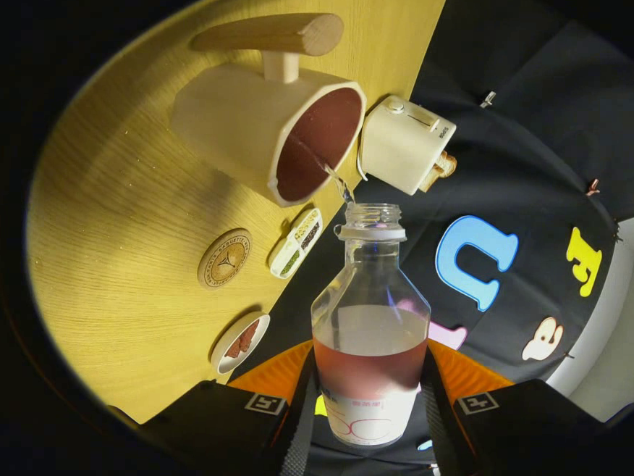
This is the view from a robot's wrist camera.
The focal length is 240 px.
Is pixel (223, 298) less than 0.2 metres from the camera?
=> No.
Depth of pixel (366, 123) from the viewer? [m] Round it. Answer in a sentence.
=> I'd estimate 0.39 metres.
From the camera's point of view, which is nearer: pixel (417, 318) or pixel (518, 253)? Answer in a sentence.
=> Pixel (417, 318) is the nearer one.
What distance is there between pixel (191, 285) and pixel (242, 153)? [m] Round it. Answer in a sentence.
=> The distance is about 0.20 metres.
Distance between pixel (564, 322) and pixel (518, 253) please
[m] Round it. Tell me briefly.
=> About 0.53 metres apart.
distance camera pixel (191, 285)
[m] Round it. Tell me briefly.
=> About 0.23 metres.
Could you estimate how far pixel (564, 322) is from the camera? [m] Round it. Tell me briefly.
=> 0.55 metres or so.
